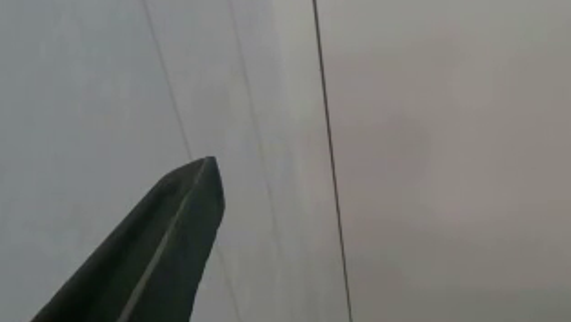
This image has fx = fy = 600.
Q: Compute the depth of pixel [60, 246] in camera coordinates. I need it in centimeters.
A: About 21.5cm
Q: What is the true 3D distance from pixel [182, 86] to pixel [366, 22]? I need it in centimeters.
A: About 22.1cm
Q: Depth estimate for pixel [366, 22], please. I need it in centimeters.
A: About 48.2cm
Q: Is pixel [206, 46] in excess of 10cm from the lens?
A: Yes
